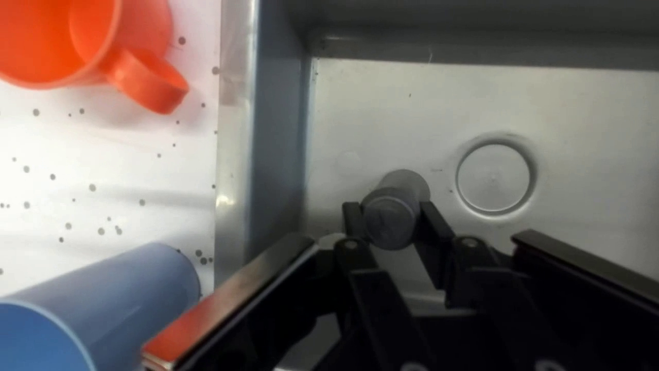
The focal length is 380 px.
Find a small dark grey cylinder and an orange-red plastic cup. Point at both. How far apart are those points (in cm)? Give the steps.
Small dark grey cylinder: at (389, 205), depth: about 16.0 cm
Orange-red plastic cup: at (74, 41), depth: about 15.8 cm
Gap across the image: about 14.9 cm
Depth gap = 16.0 - 15.8 = 0.2 cm
Straight-line distance = sqrt(gap across the image^2 + depth gap^2) = sqrt(14.9^2 + 0.2^2) = 14.9 cm
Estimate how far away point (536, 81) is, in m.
0.19
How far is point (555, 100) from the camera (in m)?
0.19
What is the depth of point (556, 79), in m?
0.19
